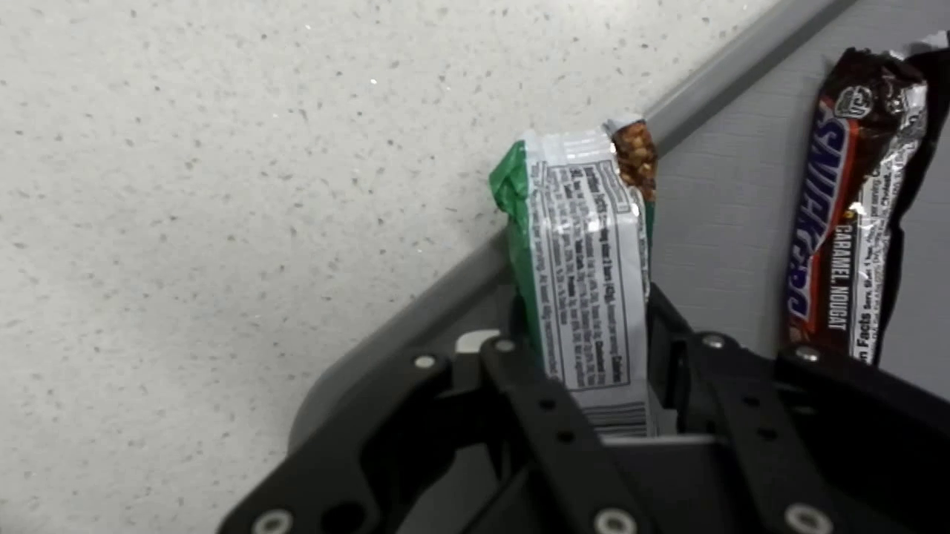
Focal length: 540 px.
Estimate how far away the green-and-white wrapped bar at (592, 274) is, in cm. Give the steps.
Actual span ≈ 3.7 cm
Edge pixels: (514, 273), (648, 276)
Span in pixels = √((648 - 514)² + (276 - 273)²) = 134 px
Distance = focal length × actual span / span in pixels = 540 × 3.7 / 134 = 14.9 cm
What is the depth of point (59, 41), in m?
0.18
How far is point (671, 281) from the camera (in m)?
0.21
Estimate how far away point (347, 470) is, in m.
0.09
